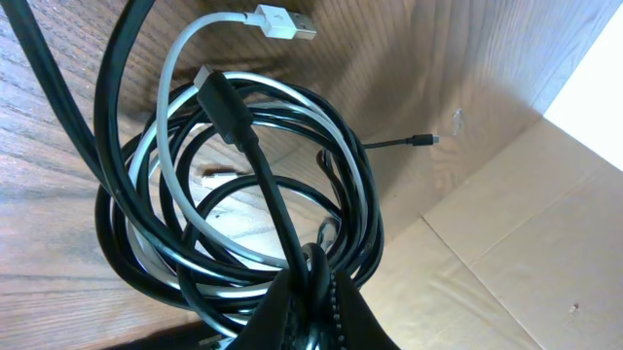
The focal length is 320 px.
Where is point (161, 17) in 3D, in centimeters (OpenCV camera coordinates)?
(-5.5, -5.7, 11.2)

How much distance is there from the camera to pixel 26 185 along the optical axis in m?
0.130

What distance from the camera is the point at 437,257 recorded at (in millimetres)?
849

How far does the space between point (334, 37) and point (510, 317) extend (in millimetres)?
847

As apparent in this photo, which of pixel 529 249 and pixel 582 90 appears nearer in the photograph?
pixel 582 90

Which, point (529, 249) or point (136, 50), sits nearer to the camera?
point (136, 50)

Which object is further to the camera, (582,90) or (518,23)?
(582,90)

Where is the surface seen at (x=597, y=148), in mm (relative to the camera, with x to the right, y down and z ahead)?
(650, -62, 716)

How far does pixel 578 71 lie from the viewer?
2.050 ft

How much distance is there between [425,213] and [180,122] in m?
0.842

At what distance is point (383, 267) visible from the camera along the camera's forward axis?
914 millimetres

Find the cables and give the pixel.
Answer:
(242, 185)

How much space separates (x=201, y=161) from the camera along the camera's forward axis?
182 mm

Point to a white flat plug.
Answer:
(281, 22)

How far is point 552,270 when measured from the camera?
723 millimetres

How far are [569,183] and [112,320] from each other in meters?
0.904

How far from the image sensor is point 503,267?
30.30 inches

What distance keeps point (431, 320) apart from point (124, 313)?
0.777m

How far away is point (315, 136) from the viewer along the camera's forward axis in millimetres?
152
